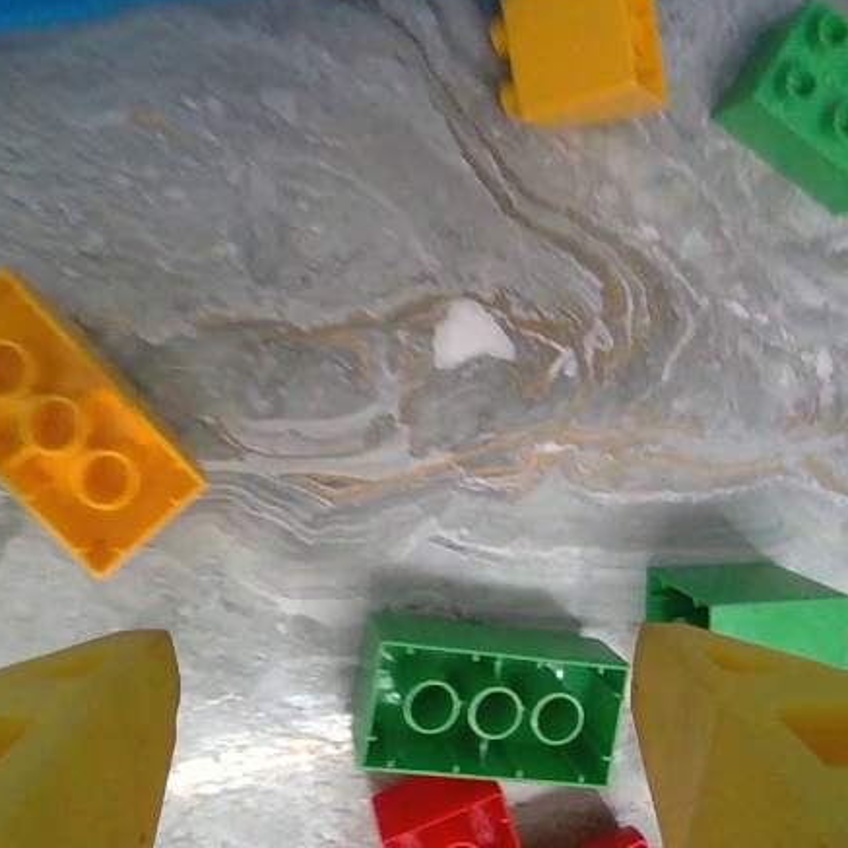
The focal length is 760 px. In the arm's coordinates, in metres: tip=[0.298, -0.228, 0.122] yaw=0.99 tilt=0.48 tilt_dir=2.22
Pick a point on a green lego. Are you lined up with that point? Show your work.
Green lego: at (819, 101)
Where the gripper would land: (331, 521)
Error right in the picture ≈ 0.123 m
Error up in the picture ≈ 0.107 m
Picture right, in the arm's axes = (cos(yaw), sin(yaw)) = (cos(0.99), sin(0.99)) = (0.549, 0.836)
Picture up, in the arm's axes = (-sin(yaw), cos(yaw)) = (-0.836, 0.549)
Move = error right · picture right + error up · picture up = 0.123 · (0.549, 0.836) + 0.107 · (-0.836, 0.549) = (-0.022, 0.162) m
Goal = tip + move = (0.298, -0.228) + (-0.022, 0.162) = (0.276, -0.066) m
Distance to move = √((-0.022)² + 0.162²) = 0.163 m
Lined up (within 0.02 m)? 0.163 ≥ 0.02, so no
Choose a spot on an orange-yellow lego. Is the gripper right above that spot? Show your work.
Orange-yellow lego: at (4, 371)
Where the gripper would land: (331, 521)
Error right in the picture ≈ -0.072 m
Error up in the picture ≈ 0.037 m
Picture right, in the arm's axes = (cos(yaw), sin(yaw)) = (cos(0.99), sin(0.99)) = (0.549, 0.836)
Picture up, in the arm's axes = (-sin(yaw), cos(yaw)) = (-0.836, 0.549)
Move = error right · picture right + error up · picture up = -0.072 · (0.549, 0.836) + 0.037 · (-0.836, 0.549) = (-0.070, -0.040) m
Goal = tip + move = (0.298, -0.228) + (-0.070, -0.040) = (0.228, -0.268) m
Distance to move = √((-0.070)² + (-0.040)²) = 0.081 m
Lined up (within 0.02 m)? 0.081 ≥ 0.02, so no
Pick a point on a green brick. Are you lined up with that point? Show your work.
Green brick: at (763, 604)
Where the gripper would land: (331, 521)
Error right in the picture ≈ 0.101 m
Error up in the picture ≈ -0.017 m
Picture right, in the arm's axes = (cos(yaw), sin(yaw)) = (cos(0.99), sin(0.99)) = (0.549, 0.836)
Picture up, in the arm's axes = (-sin(yaw), cos(yaw)) = (-0.836, 0.549)
Move = error right · picture right + error up · picture up = 0.101 · (0.549, 0.836) + (-0.017) · (-0.836, 0.549) = (0.070, 0.075) m
Goal = tip + move = (0.298, -0.228) + (0.070, 0.075) = (0.368, -0.153) m
Distance to move = √(0.070² + 0.075²) = 0.103 m
Lined up (within 0.02 m)? 0.103 ≥ 0.02, so no
